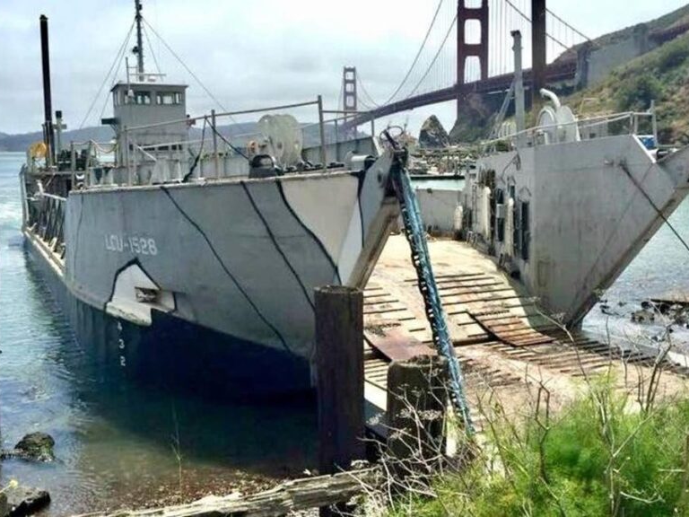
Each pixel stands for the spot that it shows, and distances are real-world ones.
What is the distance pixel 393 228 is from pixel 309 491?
419cm

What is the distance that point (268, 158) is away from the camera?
10151 mm

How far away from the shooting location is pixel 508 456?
152 inches

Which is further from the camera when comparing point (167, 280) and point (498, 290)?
point (498, 290)

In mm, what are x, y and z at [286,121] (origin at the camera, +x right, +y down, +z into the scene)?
(-705, -1668, 10518)

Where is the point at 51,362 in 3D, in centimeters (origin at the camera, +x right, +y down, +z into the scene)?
(-496, 175, 1462)

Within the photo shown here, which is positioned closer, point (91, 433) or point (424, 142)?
point (91, 433)

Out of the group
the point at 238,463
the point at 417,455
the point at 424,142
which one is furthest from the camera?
the point at 424,142

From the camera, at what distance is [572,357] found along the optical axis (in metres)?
10.9

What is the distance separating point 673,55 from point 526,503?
76993 mm

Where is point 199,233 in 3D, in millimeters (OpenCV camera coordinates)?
(-1754, -299, 10451)

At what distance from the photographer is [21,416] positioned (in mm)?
11396

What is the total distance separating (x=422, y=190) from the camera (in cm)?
2043

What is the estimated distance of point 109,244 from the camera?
41.6 ft

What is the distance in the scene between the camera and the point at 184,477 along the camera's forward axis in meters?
8.82

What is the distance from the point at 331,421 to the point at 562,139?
9090 millimetres

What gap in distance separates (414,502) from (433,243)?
12.0 metres

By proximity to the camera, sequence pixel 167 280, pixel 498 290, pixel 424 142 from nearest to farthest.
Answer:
pixel 167 280 → pixel 498 290 → pixel 424 142

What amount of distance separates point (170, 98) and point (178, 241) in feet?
30.5

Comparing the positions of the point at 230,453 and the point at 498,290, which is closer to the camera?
the point at 230,453

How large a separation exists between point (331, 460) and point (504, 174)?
9333 millimetres

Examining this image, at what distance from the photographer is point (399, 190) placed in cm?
834

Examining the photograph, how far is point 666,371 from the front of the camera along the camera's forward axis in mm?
9177
